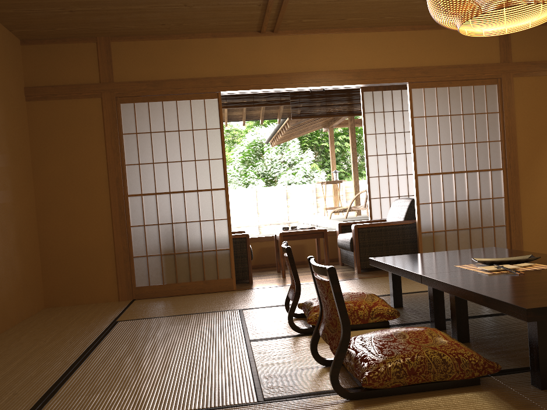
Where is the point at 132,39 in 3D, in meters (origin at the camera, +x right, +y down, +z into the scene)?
(-1.33, -1.56, 4.95)

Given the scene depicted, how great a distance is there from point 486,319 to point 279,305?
159 cm

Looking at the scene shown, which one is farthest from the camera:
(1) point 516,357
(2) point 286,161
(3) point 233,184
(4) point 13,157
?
(2) point 286,161

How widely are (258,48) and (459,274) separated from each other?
126 inches

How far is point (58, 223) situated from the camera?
16.0 feet

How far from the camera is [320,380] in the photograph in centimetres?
232

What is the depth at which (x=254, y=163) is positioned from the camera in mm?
17494

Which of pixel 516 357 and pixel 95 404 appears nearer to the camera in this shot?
pixel 95 404

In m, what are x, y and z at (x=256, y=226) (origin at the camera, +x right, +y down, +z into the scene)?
(-0.39, 0.49, 11.84)

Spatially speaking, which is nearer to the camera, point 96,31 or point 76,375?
point 76,375

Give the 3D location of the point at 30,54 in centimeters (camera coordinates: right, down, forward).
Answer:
(-225, -139, 486)

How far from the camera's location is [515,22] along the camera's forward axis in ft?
10.0

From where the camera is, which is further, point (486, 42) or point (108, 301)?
point (486, 42)

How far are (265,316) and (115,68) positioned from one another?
2.81 meters

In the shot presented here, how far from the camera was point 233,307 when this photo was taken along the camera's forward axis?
4.19m

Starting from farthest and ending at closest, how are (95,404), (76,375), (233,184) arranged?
(233,184), (76,375), (95,404)

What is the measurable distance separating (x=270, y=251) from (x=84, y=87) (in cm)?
307

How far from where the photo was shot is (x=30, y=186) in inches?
188

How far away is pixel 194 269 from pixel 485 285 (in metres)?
5.89

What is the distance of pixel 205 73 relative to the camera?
5.03 metres

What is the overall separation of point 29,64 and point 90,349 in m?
2.97

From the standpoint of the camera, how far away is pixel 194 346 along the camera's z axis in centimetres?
306

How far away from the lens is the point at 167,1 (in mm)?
4213
